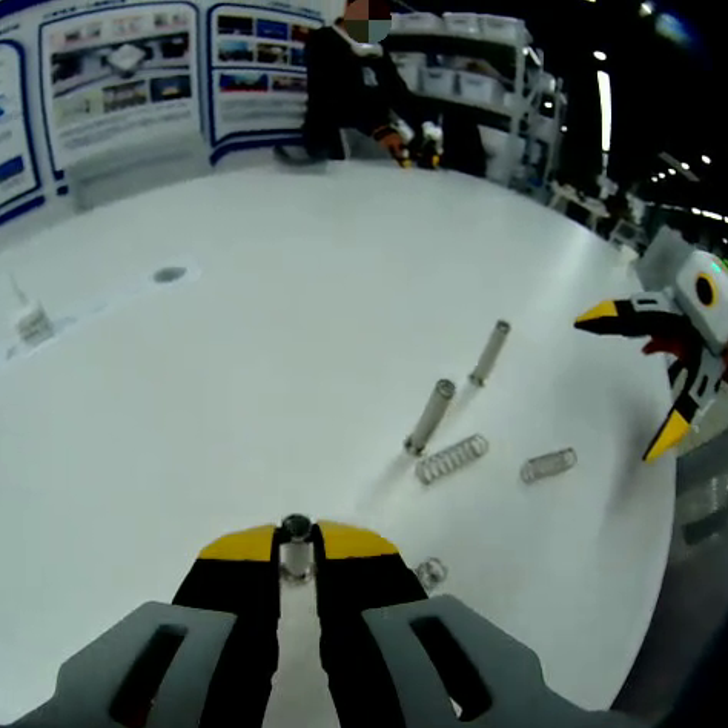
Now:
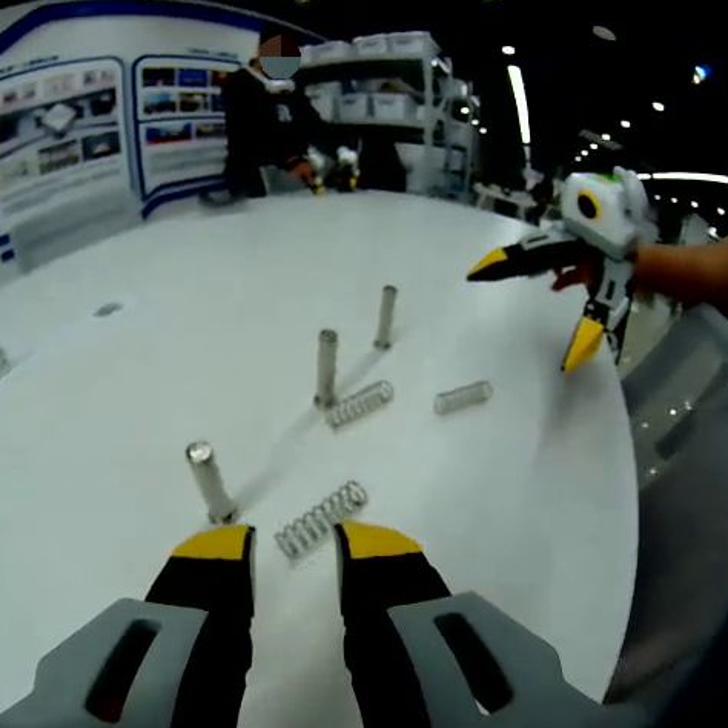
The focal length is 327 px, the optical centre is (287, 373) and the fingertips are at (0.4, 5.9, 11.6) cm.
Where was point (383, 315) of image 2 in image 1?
[488, 351]
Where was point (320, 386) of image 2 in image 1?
[418, 432]
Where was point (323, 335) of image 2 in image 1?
[439, 385]
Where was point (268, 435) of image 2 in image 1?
[352, 481]
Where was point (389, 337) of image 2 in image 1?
[486, 373]
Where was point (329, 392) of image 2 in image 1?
[425, 440]
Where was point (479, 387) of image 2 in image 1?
[565, 455]
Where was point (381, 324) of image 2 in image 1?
[483, 359]
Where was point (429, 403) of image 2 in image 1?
[516, 466]
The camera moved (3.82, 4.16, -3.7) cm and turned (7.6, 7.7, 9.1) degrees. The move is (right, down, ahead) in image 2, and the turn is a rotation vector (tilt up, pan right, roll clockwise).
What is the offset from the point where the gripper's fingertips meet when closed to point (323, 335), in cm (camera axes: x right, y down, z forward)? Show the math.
Match in image 1: (439, 385)
Lens distortion: small
Without the rotation = (439, 385) rotated by (-7.6, -7.7, -9.1) degrees = (393, 407)
Disparity in y = 407 − 335 = 72 px
Pixels from centre = 407 − 373 = 34 px
Depth = (focal length × move down − pixels from centre × move ahead) / disparity = (327 × 4.16 − 34 × (-3.7)) / 72 = (1360.32 − (-125.8)) / 72 = 1486.12 / 72 = 20.6 cm
Right of the camera = (x − centre x) × depth / focal length = (323 − 287) × 20.6 / 327 = 2.3 cm
Down from the camera = (y − centre y) × depth / focal length = (335 − 373) × 20.6 / 327 = -2.4 cm
Offset = (right, down, depth) − fingertips = (2.3, -2.4, 20.6) − (0.4, 5.9, 11.6) = (1.9, -8.3, 9.0) cm
Would closing now pinch that exact spot? no
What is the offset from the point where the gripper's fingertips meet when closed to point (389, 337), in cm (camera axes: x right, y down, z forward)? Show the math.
Match in image 1: (486, 373)
Lens distortion: noticeable, but triangulation still works here
Without the rotation = (486, 373) rotated by (-7.6, -7.7, -9.1) degrees = (432, 389)
Disparity in y = 389 − 337 = 52 px
Pixels from centre = 389 − 373 = 16 px
Depth = (focal length × move down − pixels from centre × move ahead) / disparity = (327 × 4.16 − 16 × (-3.7)) / 52 = (1360.32 − (-59.2)) / 52 = 1419.52 / 52 = 27.3 cm
Right of the camera ≈ 8.8 cm
Down from the camera ≈ -3.1 cm
Offset = (right, down, depth) − fingertips = (8.8, -3.1, 27.3) − (0.4, 5.9, 11.6) = (8.4, -9.0, 15.7) cm
Would closing now pinch that exact spot? no
